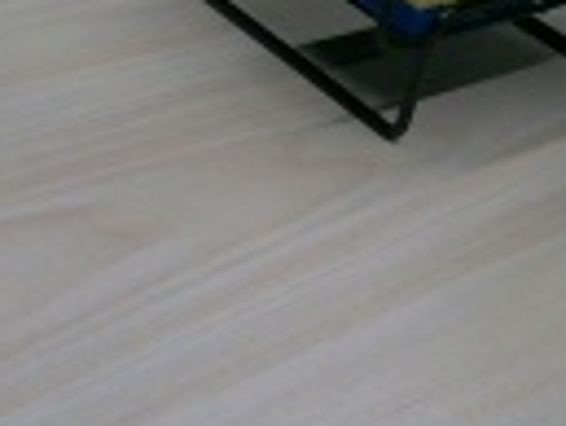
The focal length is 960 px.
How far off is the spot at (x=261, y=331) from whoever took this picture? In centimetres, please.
It's 23.2 cm away.
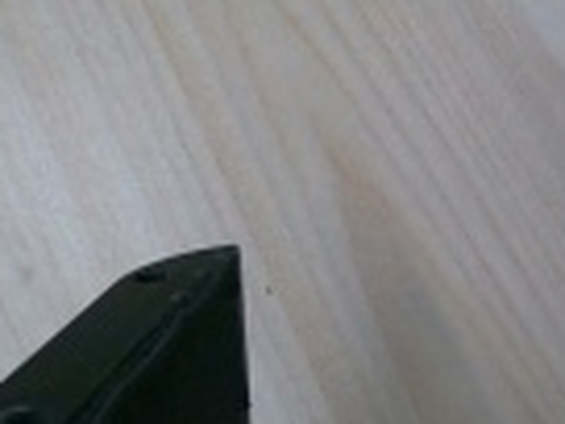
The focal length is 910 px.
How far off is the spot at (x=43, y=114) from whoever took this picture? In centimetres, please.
It's 16.2 cm away.
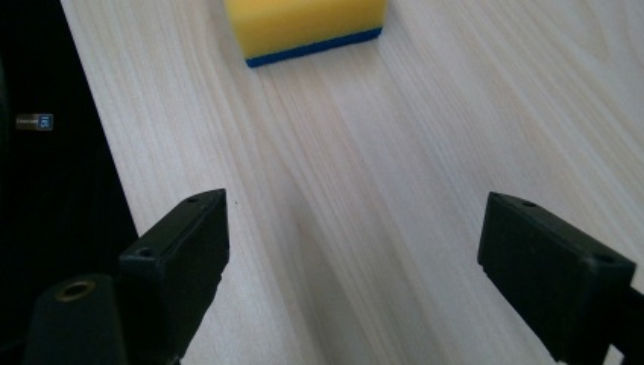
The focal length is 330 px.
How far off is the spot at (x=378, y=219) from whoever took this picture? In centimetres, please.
It's 14.9 cm away.
